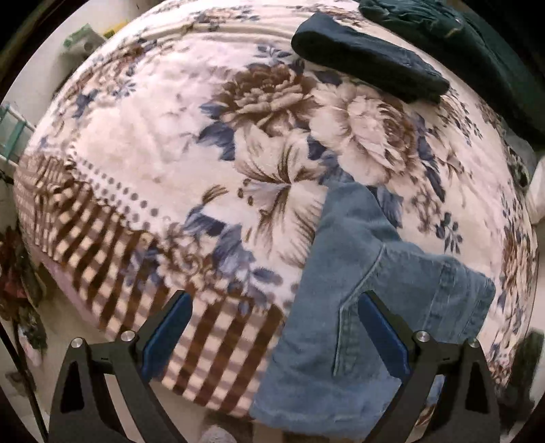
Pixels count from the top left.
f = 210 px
Input: What depth does the camera see the spot at pixel [119, 328] at? Report lengths in inches. Roughly is fine. Reply in plain English.
Output: Seen from the camera, the spot at pixel [119, 328] lies at a depth of 7 inches.
Input: 20 inches: is the spot at pixel [129, 278] farther than that from the camera? Return a boolean.
Output: False
Input: Quick check: how far is the blue denim pants at [318, 318] from the floral blanket at [170, 143]? Report lengths in inches. Roughly is fine. Reply in plain English.
Output: The 3D distance between the blue denim pants at [318, 318] and the floral blanket at [170, 143] comes to 10 inches.
Input: depth from camera for the folded dark garment at [368, 65]
Report lengths in inches. Roughly is fine. Reply in plain English.
Output: The range from the camera to the folded dark garment at [368, 65] is 9 inches.
Input: What's the range from the camera to the floral blanket at [170, 143]? Report lengths in inches. Roughly is fine. Reply in plain English.
Output: From the viewpoint of this photo, the floral blanket at [170, 143] is 9 inches away.
